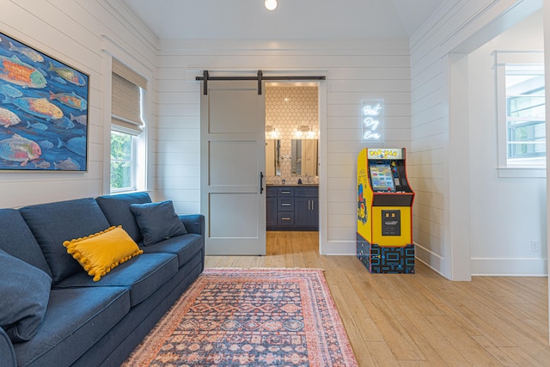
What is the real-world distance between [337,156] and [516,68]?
87.1 inches

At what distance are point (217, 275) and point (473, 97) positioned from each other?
11.7 ft

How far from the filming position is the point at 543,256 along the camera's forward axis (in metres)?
2.89

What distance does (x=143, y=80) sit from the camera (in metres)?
3.40

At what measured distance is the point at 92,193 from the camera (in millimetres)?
2510

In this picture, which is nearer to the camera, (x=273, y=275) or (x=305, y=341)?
(x=305, y=341)

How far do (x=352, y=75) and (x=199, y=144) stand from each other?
2.44 meters

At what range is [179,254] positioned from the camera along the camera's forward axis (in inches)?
88.1

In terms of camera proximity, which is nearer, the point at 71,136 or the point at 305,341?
the point at 305,341

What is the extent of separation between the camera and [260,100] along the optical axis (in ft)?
12.0

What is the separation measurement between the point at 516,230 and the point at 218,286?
3365 mm

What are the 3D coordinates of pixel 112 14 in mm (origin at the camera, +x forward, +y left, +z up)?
(2785, 1778, 1849)

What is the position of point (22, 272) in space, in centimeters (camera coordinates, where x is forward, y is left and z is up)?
(121, 120, -42)

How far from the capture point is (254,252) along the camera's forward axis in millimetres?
3689

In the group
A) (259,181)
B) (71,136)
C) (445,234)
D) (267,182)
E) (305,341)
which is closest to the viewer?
(305,341)

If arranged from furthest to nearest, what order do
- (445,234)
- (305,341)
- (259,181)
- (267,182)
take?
(267,182) > (259,181) > (445,234) > (305,341)

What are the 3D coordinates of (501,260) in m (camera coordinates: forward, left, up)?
(2.90, -2.58, -0.88)

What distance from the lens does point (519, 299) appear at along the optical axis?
2.35m

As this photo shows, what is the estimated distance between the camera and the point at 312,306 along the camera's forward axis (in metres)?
2.23

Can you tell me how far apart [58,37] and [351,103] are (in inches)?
130

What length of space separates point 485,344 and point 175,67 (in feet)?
14.7

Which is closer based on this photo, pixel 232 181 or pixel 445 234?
pixel 445 234

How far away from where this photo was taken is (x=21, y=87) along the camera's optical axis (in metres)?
1.77
